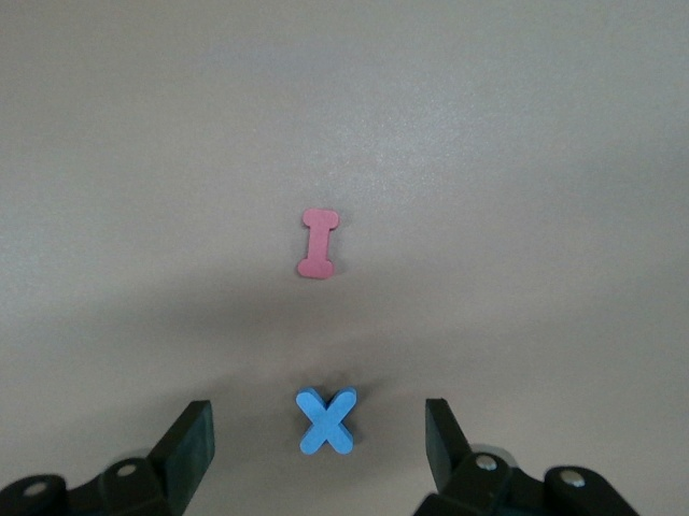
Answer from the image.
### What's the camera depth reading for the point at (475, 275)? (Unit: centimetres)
20.3 cm

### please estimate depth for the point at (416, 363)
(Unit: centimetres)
20.6 cm

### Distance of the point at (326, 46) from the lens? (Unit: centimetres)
19.2 cm

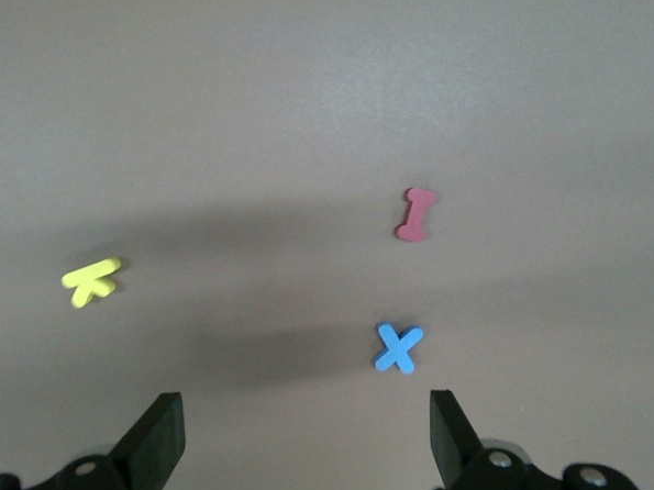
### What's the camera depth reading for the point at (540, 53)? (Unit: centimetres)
24.4 cm

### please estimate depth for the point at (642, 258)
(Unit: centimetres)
27.0 cm

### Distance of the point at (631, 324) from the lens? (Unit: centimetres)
27.9 cm

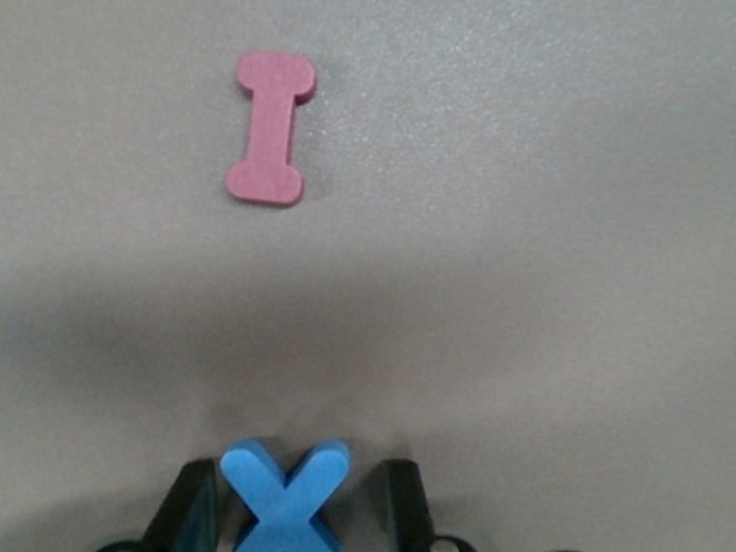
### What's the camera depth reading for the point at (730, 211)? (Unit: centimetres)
15.4 cm

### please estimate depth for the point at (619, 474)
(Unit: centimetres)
15.9 cm

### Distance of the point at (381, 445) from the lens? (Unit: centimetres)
15.6 cm

